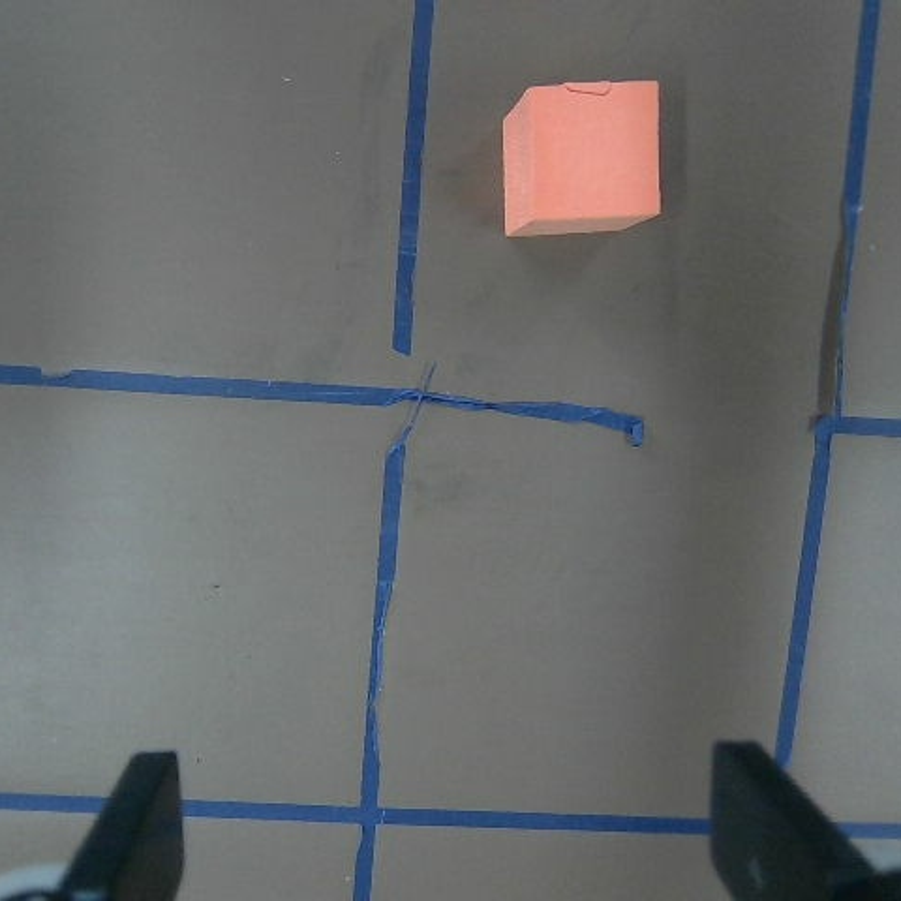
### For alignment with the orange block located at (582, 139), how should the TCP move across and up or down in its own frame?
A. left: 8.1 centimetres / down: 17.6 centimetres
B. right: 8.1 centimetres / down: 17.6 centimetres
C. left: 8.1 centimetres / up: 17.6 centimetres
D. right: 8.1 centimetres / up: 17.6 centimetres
D

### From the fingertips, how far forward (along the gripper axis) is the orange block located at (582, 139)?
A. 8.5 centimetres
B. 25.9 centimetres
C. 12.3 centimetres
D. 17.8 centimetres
B

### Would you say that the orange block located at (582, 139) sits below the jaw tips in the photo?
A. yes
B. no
B

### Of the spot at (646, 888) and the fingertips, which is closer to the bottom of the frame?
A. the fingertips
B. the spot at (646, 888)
B

